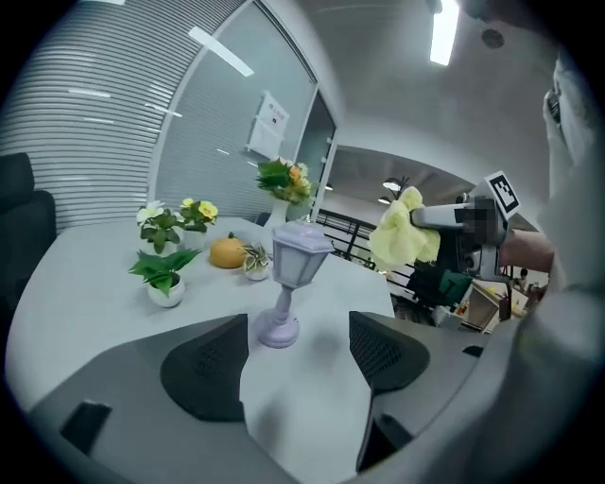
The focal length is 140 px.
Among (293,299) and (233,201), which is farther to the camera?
(233,201)

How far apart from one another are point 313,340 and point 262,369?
99 mm

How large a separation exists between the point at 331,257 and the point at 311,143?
2071 millimetres

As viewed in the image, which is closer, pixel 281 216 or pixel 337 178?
pixel 281 216

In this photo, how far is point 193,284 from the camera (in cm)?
25.2

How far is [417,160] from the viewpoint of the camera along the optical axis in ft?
5.489

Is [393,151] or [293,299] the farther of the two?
[393,151]

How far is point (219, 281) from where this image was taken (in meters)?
0.292

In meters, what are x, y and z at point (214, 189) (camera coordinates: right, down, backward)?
(-0.560, -0.338, -0.784)

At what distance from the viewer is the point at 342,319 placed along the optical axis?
285 mm

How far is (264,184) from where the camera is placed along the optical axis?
402 mm

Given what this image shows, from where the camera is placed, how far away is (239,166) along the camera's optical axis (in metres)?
0.882

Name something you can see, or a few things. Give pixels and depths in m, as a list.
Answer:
- lilac lamp (290, 280): 0.165 m

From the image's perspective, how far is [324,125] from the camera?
1.891 m

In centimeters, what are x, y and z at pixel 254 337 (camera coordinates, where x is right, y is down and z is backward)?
(-7.5, 14.8, -19.1)

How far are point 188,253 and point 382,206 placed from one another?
151.01 inches

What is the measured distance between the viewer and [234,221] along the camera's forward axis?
0.859 m

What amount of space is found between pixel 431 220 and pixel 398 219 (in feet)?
0.149
